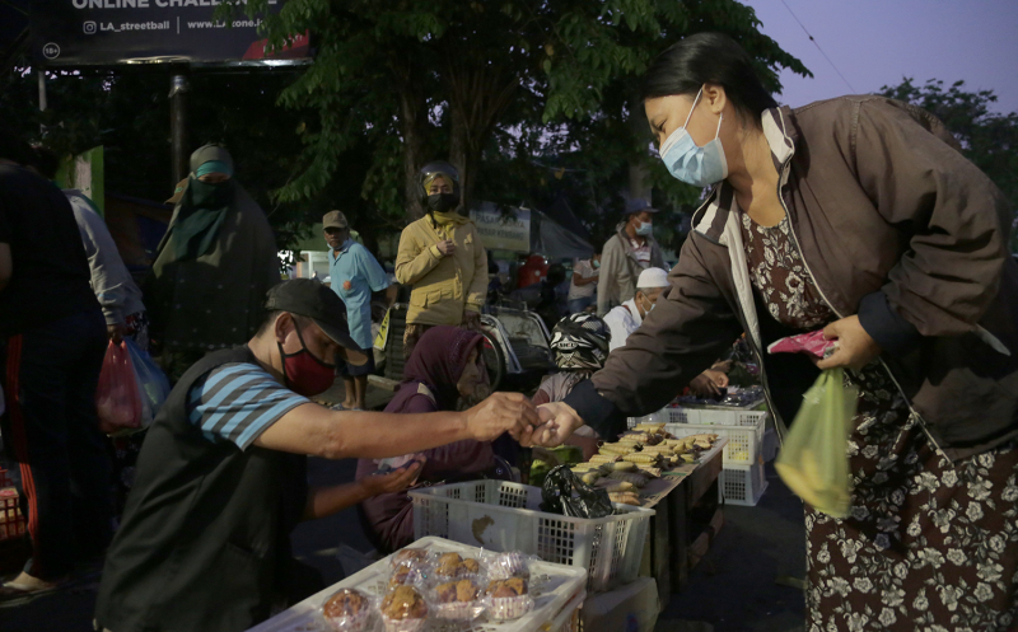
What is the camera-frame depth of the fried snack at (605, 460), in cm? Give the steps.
Opposite edges: (589, 459), (621, 459)
Real span across the view ≈ 17.4 cm
Span in the image = 621 - 589 = 32 px
Focal length ≈ 760 px
Distance = focal length · real span / span in the image = 760 · 17.4 / 32 = 413.2 cm
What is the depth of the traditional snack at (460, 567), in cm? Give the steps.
Opposite edges: (435, 566), (480, 566)
Real span across the view ≈ 12.7 cm
Span in the image = 480 - 435 = 45 px
Distance = focal length · real span / span in the image = 760 · 12.7 / 45 = 214.5 cm
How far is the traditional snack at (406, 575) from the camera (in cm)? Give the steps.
Opposite edges: (388, 578), (421, 578)
Real span across the view ≈ 9.1 cm
Span in the image = 421 - 388 = 33 px
Distance = focal length · real span / span in the image = 760 · 9.1 / 33 = 209.6 cm
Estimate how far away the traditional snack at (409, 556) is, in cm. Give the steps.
Opposite edges: (391, 558), (427, 552)
Real span across the view ≈ 10.8 cm
Span in the image = √((427 - 391)² + (558 - 552)²) = 36 px
Distance = focal length · real span / span in the image = 760 · 10.8 / 36 = 228.0 cm
